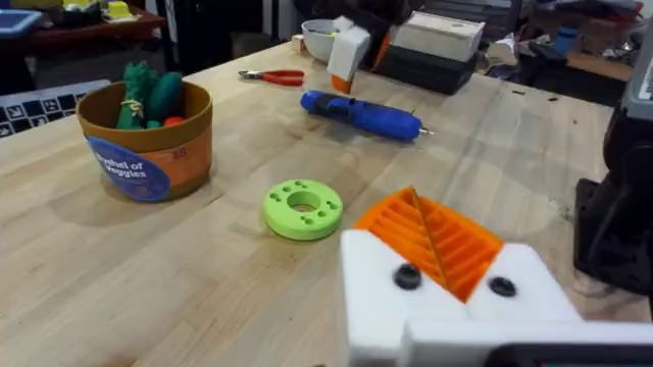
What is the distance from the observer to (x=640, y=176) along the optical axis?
35.3cm

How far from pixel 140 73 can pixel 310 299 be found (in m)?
0.326

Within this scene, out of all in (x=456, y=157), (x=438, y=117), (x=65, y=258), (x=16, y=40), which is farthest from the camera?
(x=16, y=40)

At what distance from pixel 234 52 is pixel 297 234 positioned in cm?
225.7

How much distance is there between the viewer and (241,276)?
0.350m

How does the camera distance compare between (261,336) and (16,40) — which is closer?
(261,336)

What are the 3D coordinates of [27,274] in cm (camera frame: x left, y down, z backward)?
(26.5, 7.8, -33.2)

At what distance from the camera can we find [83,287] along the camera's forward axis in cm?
32.6

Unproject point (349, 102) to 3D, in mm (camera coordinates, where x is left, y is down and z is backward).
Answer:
(-42, -138, -604)

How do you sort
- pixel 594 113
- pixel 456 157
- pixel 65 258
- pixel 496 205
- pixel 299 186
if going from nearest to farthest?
pixel 65 258, pixel 299 186, pixel 496 205, pixel 456 157, pixel 594 113

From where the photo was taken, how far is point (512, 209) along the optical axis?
475 millimetres

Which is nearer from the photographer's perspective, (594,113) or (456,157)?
(456,157)

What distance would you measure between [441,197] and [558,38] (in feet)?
5.036

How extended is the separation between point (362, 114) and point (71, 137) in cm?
42.3

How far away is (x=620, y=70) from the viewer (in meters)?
1.477

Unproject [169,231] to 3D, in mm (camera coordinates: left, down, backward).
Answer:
(161, 47, -390)

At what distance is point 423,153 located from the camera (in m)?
0.568

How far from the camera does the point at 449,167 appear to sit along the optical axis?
0.542 m

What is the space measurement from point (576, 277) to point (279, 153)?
38.6 cm

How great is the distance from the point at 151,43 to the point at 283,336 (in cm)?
401.8

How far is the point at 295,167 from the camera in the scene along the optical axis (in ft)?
1.659

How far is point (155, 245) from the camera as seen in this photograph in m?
0.373

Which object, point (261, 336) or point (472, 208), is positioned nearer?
point (261, 336)
